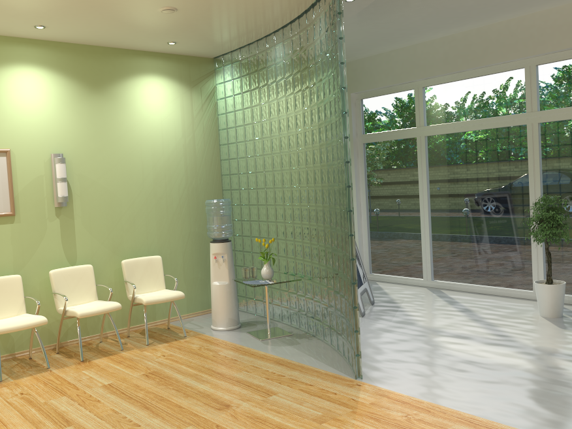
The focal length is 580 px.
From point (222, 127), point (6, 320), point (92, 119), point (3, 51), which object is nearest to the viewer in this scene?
point (6, 320)

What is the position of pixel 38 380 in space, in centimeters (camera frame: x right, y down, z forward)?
(-226, 151, 522)

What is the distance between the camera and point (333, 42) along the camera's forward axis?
497 centimetres

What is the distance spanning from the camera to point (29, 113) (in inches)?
239

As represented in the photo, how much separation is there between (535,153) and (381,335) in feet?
10.2

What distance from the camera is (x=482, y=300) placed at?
750cm

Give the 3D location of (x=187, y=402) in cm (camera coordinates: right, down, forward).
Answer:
(-77, 147, 451)

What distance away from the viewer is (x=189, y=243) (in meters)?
7.40

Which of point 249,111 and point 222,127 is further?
point 222,127

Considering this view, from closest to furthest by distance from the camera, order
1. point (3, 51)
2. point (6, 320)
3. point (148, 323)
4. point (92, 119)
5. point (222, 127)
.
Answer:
1. point (6, 320)
2. point (3, 51)
3. point (92, 119)
4. point (148, 323)
5. point (222, 127)

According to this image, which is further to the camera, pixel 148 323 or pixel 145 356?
pixel 148 323

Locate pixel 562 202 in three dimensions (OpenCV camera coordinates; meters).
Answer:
(3.31, -0.14, 7.04)

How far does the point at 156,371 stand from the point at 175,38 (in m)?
3.62

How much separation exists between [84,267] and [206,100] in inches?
106

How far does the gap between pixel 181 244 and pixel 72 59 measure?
100 inches

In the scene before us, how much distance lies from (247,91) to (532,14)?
3.52 meters

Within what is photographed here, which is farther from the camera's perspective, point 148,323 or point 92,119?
point 148,323

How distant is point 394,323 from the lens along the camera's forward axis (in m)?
6.59

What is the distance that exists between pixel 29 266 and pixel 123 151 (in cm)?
168

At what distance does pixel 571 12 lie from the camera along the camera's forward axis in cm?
666

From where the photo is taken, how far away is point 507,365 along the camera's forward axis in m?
4.99

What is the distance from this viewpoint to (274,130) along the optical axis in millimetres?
6655

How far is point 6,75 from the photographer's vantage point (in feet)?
19.4
